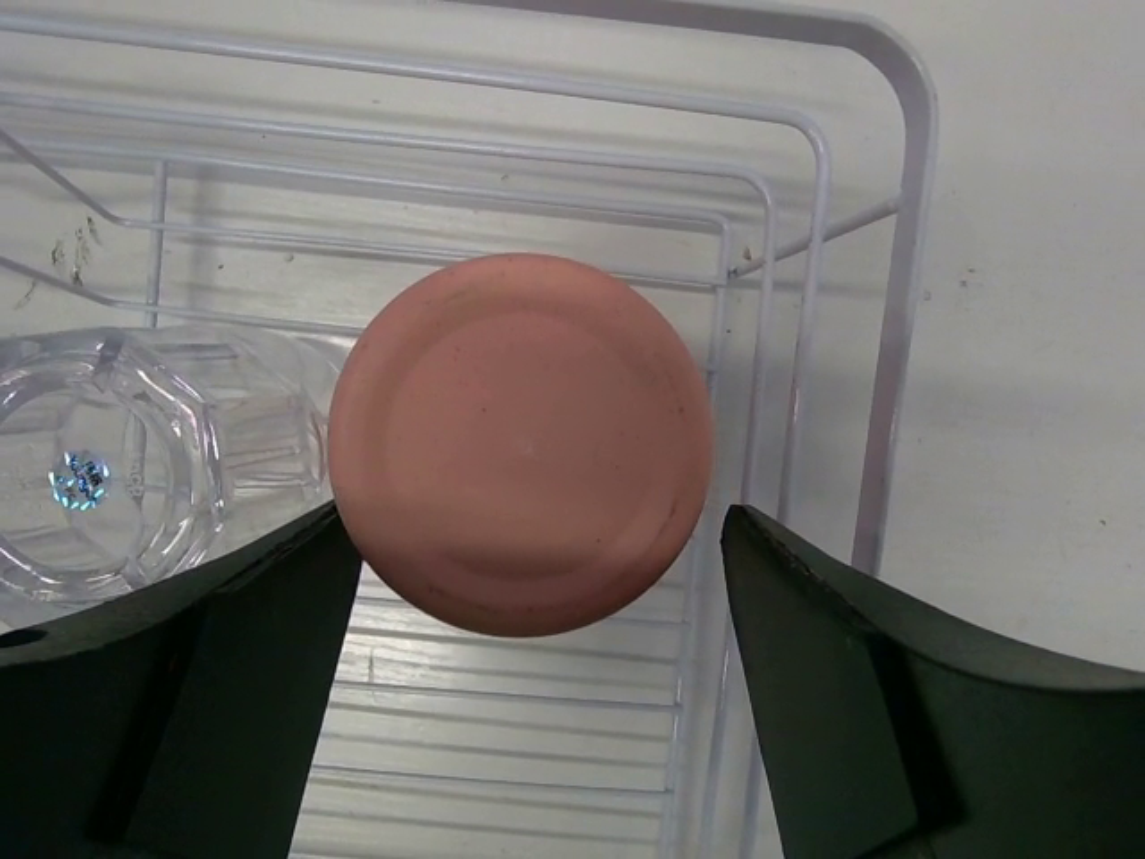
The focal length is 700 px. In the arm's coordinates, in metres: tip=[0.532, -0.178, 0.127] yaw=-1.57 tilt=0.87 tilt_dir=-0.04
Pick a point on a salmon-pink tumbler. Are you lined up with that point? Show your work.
Salmon-pink tumbler: pixel (521, 439)
Spot straight below the gripper: (542, 517)
Error right in the image ≈ -0.003 m
Error up in the image ≈ 0.017 m
Image right, in the arm's axes = (cos(yaw), sin(yaw)) = (cos(-1.57), sin(-1.57)) = (0.001, -1.000)
Image up, in the arm's axes = (-sin(yaw), cos(yaw)) = (1.000, 0.001)
Move = error right × image right + error up × image up = -0.003 × (0.001, -1.000) + 0.017 × (1.000, 0.001) = (0.017, 0.003) m
New position = tip + move = (0.532, -0.178) + (0.017, 0.003) = (0.549, -0.175) m
Length of the move = √(0.017² + 0.003²) = 0.017 m
Lined up (within 0.02 m)? 0.017 < 0.02, so yes
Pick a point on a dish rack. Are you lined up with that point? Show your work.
Dish rack: pixel (904, 269)
Spot straight below the gripper: (542, 517)
Error right in the image ≈ 0.075 m
Error up in the image ≈ 0.053 m
Image right, in the arm's axes = (cos(yaw), sin(yaw)) = (cos(-1.57), sin(-1.57)) = (0.001, -1.000)
Image up, in the arm's axes = (-sin(yaw), cos(yaw)) = (1.000, 0.001)
Move = error right × image right + error up × image up = 0.075 × (0.001, -1.000) + 0.053 × (1.000, 0.001) = (0.053, -0.075) m
New position = tip + move = (0.532, -0.178) + (0.053, -0.075) = (0.585, -0.253) m
Length of the move = √(0.053² + (-0.075)²) = 0.092 m
Lined up (within 0.02 m)? 0.092 ≥ 0.02, so no
